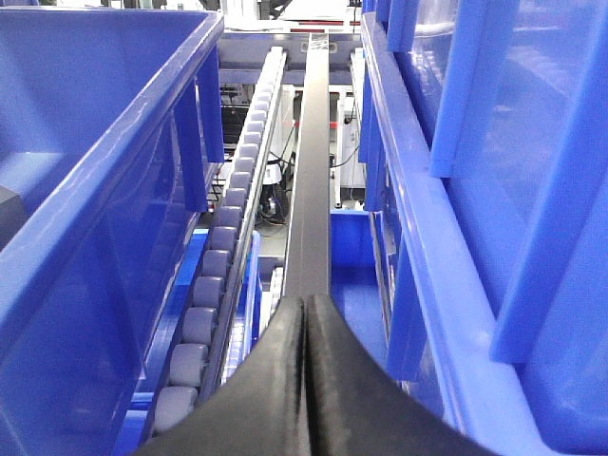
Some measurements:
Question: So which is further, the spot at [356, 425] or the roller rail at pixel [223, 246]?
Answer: The roller rail at pixel [223, 246]

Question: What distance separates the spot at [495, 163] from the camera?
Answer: About 167 mm

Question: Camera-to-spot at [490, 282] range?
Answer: About 165 mm

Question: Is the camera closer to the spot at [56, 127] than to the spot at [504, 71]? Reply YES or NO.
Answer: NO

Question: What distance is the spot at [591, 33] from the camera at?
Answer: About 94 mm

